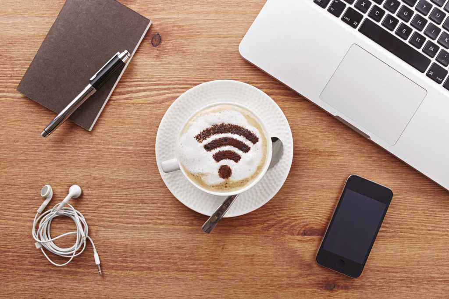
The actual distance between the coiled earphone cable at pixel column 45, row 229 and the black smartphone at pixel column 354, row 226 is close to 15 inches.
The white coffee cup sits 20 inches from the camera.
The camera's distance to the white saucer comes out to 22 inches.
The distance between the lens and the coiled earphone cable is 22 inches.
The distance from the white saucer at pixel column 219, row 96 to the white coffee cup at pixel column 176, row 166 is 4 inches.
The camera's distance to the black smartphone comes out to 23 inches.
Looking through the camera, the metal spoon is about 21 inches away.
